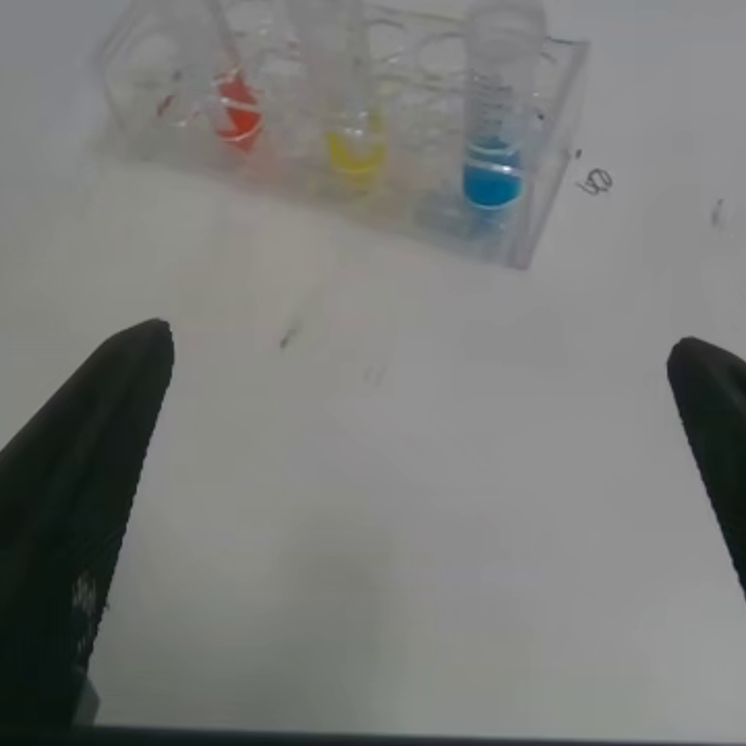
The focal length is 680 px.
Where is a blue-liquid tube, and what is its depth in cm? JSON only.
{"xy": [500, 90], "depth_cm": 26.8}
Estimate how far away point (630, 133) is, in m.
0.38
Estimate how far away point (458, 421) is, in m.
0.32
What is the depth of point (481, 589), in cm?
28.5
